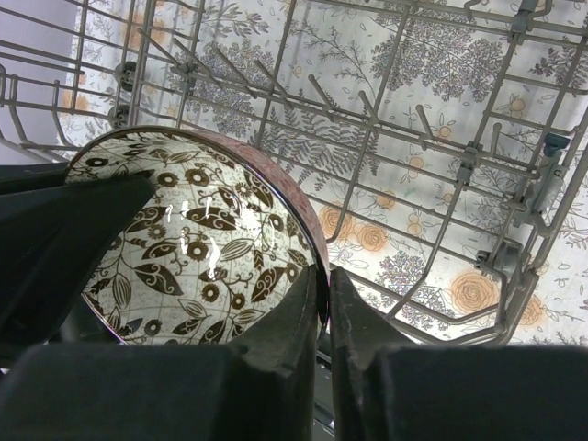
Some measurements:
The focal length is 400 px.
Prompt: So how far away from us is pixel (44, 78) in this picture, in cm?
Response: 58.4 cm.

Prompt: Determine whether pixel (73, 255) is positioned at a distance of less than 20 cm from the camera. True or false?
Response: True.

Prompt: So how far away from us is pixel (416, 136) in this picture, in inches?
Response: 14.0 in.

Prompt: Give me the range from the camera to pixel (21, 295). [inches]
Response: 5.9 in.

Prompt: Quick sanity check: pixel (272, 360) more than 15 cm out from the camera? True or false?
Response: False.

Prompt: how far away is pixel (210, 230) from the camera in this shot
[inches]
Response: 7.7 in.

